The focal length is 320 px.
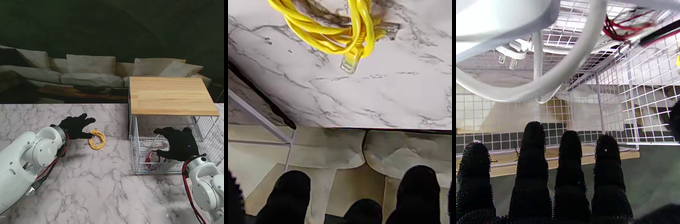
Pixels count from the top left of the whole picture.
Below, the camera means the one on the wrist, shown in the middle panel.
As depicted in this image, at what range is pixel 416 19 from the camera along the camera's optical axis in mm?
243

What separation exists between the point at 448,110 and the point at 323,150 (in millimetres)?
489

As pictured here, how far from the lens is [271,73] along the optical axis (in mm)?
362

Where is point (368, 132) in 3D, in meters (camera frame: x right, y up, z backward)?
(0.069, -0.049, -0.810)

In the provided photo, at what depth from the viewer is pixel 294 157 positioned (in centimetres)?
83.8

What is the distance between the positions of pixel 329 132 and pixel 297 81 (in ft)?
1.592

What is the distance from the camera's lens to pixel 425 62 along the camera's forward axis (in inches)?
11.56

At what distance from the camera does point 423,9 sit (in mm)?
233

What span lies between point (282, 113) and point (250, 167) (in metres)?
0.454

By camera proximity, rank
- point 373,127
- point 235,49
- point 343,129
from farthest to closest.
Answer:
1. point 343,129
2. point 373,127
3. point 235,49

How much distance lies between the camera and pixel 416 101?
36.5 cm

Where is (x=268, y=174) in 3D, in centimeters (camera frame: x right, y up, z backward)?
(-19.2, -16.3, -84.2)

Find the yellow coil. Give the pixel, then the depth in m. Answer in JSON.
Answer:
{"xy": [321, 3], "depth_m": 0.243}

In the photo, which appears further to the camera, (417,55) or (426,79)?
(426,79)

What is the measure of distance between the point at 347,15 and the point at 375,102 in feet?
0.517

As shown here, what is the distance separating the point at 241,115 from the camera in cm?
51.1

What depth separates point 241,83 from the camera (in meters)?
0.380

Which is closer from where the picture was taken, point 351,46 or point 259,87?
point 351,46
